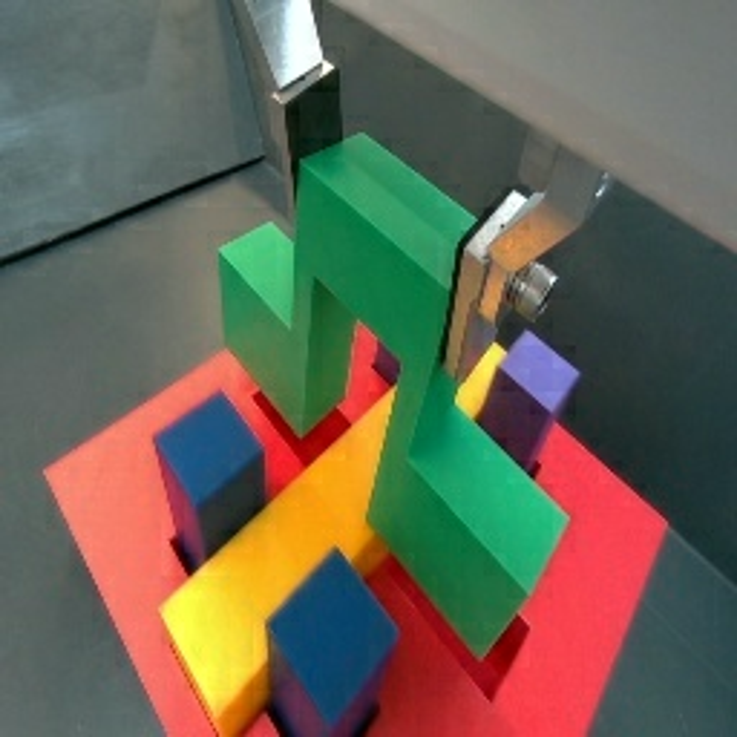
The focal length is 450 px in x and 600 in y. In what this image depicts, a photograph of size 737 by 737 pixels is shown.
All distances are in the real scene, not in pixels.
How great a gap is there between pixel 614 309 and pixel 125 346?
0.352 meters

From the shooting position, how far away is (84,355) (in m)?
0.324

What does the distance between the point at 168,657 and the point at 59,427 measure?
6.83 inches

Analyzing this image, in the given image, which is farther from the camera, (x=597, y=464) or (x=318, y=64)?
(x=597, y=464)

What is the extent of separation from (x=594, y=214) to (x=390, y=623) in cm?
26.1

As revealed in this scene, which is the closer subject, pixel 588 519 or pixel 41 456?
pixel 588 519

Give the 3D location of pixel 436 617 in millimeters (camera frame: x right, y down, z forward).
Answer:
(41, 102, 243)

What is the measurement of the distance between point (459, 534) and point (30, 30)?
473 millimetres

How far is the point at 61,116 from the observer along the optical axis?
1.282 ft

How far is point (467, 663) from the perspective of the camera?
0.765 feet

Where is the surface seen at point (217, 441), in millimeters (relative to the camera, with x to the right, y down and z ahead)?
(-54, 21, 170)

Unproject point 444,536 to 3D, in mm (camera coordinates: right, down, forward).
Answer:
(28, 42, 149)

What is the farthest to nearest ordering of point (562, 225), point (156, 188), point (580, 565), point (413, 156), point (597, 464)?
point (156, 188) > point (413, 156) > point (597, 464) > point (580, 565) > point (562, 225)

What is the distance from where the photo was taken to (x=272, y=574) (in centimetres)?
17.3

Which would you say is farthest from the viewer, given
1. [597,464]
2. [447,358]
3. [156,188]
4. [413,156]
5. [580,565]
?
[156,188]

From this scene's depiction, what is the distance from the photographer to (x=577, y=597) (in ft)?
0.701

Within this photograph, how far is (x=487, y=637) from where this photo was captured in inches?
5.97

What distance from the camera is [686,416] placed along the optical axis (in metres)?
0.290

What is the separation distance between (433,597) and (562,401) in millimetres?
96

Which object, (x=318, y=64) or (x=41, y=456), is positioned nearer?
(x=318, y=64)

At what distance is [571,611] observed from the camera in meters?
0.209

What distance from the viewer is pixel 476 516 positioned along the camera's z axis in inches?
5.58

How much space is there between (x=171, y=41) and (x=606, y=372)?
464mm
